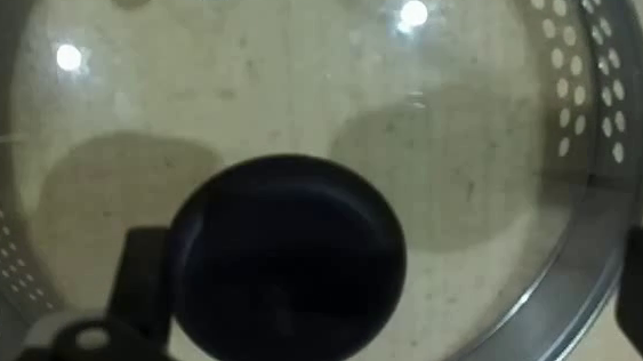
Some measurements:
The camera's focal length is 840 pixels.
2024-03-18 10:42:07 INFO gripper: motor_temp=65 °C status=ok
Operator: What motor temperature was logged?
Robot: The logged motor temperature was 65 °C.
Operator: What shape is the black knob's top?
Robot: It is round.
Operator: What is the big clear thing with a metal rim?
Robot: It looks like a glass pot lid.
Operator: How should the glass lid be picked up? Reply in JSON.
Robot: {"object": "glass lid", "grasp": "grip the black knob firmly from the sides", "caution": "lift slowly and keep level, as glass can break"}
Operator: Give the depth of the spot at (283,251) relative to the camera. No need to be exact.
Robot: 178 mm
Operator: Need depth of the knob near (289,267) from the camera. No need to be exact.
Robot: 180 mm
